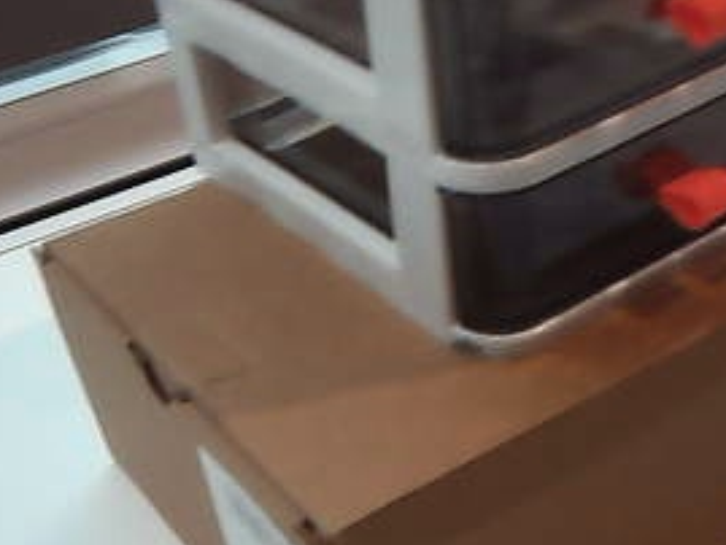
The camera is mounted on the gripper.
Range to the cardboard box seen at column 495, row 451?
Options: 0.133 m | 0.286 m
0.286 m
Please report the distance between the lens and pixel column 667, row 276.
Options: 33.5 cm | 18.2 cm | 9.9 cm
33.5 cm
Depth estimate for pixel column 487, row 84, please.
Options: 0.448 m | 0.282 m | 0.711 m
0.282 m
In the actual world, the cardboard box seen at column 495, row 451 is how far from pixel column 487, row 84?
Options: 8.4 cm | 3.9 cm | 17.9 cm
8.4 cm
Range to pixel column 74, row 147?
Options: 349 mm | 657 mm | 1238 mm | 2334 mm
657 mm
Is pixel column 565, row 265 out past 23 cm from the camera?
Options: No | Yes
Yes
